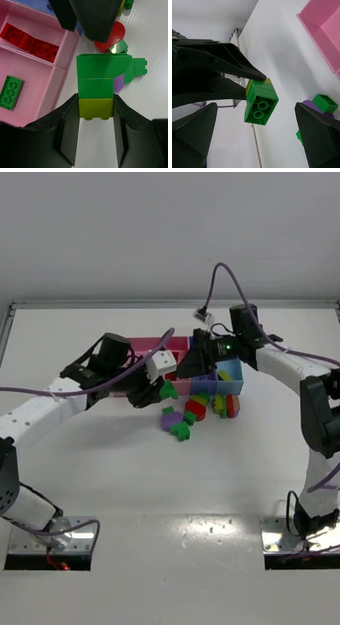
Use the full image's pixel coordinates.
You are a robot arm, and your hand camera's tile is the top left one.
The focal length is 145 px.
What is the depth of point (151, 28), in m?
0.29
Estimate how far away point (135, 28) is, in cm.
29.4
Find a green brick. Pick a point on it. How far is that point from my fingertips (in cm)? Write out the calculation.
Where the fingertips would meet: at (96, 97), depth ~ 14.9 cm
Green brick: at (9, 92), depth ~ 29.0 cm
Forward = object depth - fingertip depth = 29.0 - 14.9 = 14.1 cm
Right of the fingertips ~ -18.2 cm
Down from the fingertips ~ 0.8 cm
Distance = sqrt(forward**2 + right**2 + down**2) = sqrt(14.1**2 + (-18.2)**2 + 0.8**2) = 23.0 cm
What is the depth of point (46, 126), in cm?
6.9
